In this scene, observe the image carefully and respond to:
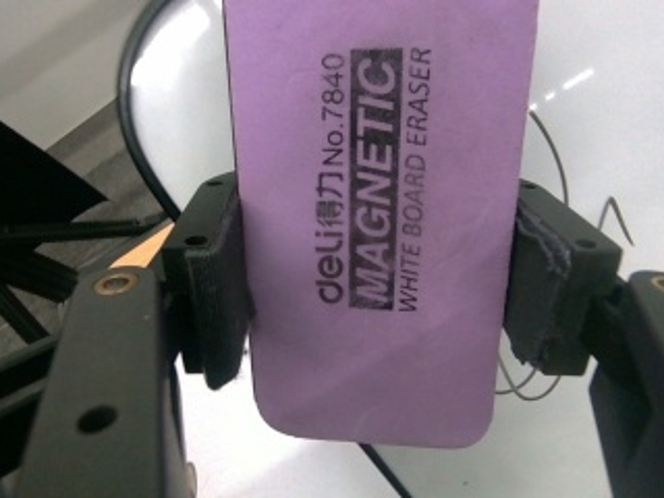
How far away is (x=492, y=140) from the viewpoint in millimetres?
87

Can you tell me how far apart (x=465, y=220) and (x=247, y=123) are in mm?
49

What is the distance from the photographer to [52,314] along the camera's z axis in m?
1.345

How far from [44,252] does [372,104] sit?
1641 millimetres

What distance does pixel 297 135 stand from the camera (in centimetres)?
9.1

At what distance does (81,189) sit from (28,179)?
13.2 centimetres

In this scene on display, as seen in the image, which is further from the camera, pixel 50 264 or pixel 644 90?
pixel 50 264

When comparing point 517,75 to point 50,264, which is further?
point 50,264

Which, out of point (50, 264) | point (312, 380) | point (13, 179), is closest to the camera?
point (312, 380)

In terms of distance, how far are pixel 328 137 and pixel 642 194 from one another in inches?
11.53

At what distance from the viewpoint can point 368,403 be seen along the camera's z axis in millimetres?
108

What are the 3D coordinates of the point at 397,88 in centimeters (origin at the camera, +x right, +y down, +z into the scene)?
(1.2, -3.1, 8.5)

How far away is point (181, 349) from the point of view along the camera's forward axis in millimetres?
85

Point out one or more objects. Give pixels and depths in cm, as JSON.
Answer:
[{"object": "purple eraser", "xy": [380, 208], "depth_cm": 9.3}]

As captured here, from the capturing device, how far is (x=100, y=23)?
4.173ft

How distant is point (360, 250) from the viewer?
3.80 inches

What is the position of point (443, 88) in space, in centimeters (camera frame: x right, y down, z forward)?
(2.1, -3.0, 8.5)

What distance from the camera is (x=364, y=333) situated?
4.04 inches
